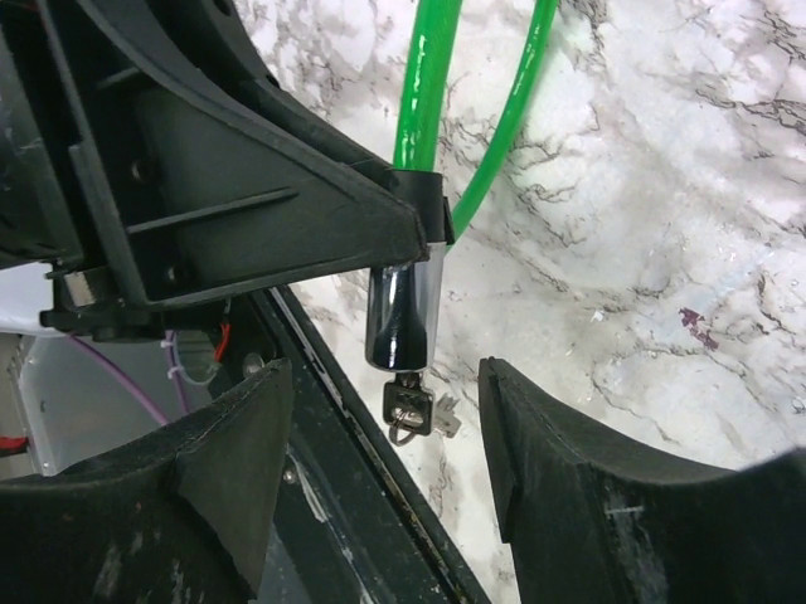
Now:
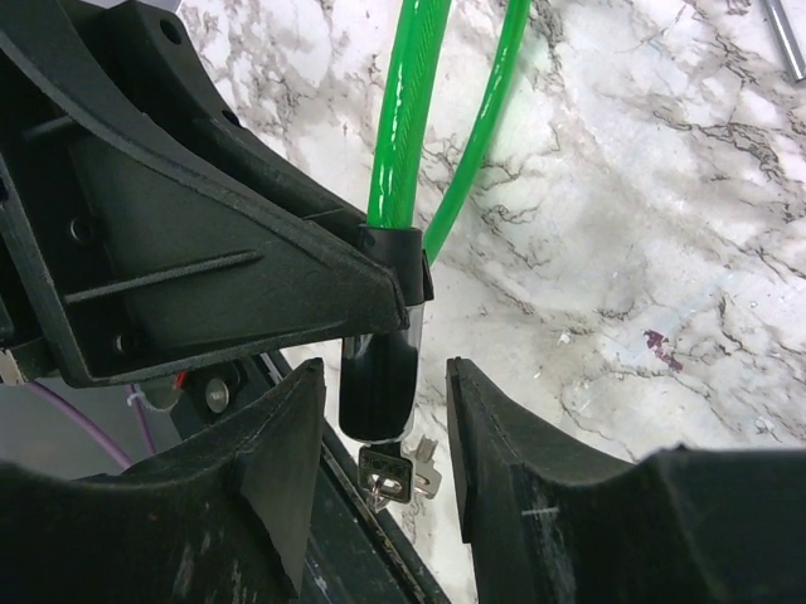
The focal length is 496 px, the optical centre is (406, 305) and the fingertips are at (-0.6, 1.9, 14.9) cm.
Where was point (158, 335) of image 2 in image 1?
[205, 267]
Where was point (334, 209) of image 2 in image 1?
[364, 159]
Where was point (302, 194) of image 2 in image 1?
[336, 147]
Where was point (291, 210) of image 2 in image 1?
[325, 153]
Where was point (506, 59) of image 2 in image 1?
[539, 37]
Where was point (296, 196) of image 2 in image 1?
[331, 149]
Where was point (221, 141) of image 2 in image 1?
[264, 99]
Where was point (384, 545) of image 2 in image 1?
[411, 520]
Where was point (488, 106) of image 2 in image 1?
[520, 83]
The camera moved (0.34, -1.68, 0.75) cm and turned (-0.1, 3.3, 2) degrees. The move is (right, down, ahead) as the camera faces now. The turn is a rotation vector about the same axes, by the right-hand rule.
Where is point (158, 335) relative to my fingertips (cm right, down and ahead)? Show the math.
Match in image 1: (205, 267)
Lens distortion: small
With the camera's turn undone = (205, 267) rotated by (0.1, -3.3, -2) degrees = (170, 273)
Parallax in y = 273 − 335 = -62 px
Pixels from centre = 273 − 305 = -32 px
Depth = (focal length × move down − pixels from centre × move ahead) / parallax = (496 × (-1.68) − (-32) × 0.75) / (-62) = (-833.28 − (-24)) / (-62) = -809.28 / (-62) = 13.1 cm
Right of the camera = (x − centre x) × depth / focal length = (158 − 406) × 13.1 / 496 = -6.5 cm
Down from the camera = (y − centre y) × depth / focal length = (335 − 305) × 13.1 / 496 = 0.8 cm
Offset = (right, down, depth) − fingertips = (-6.5, 0.8, 13.1) − (-0.6, 1.9, 14.9) = (-5.9, -1.1, -1.8) cm
Would the fingertips close on that exact spot? no
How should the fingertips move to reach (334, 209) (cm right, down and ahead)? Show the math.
Match in image 1: (364, 159)
Lens distortion: small
With the camera's turn undone = (364, 159) rotated by (0.1, -3.3, -2) degrees = (330, 159)
Parallax in y = 159 − 209 = -50 px
Pixels from centre = 159 − 305 = -146 px
Depth = (focal length × move down − pixels from centre × move ahead) / parallax = (496 × (-1.68) − (-146) × 0.75) / (-50) = (-833.28 − (-109.5)) / (-50) = -723.78 / (-50) = 14.5 cm
Right of the camera = (x − centre x) × depth / focal length = (334 − 406) × 14.5 / 496 = -2.1 cm
Down from the camera = (y − centre y) × depth / focal length = (209 − 305) × 14.5 / 496 = -2.8 cm
Offset = (right, down, depth) − fingertips = (-2.1, -2.8, 14.5) − (-0.6, 1.9, 14.9) = (-1.5, -4.7, -0.4) cm
Would the fingertips close on that exact spot? no
